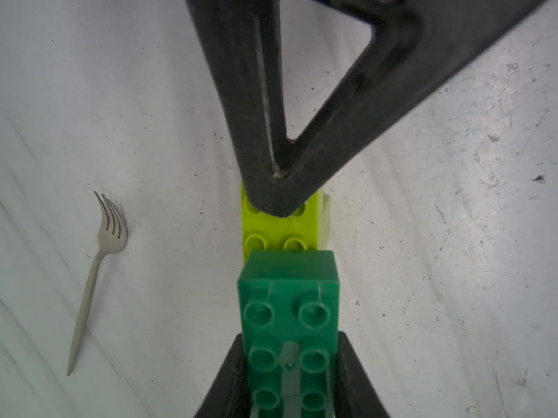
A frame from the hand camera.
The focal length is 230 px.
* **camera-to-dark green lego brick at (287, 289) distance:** 68mm
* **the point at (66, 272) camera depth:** 222mm
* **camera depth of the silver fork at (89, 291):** 221mm
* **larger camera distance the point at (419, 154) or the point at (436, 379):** the point at (436, 379)
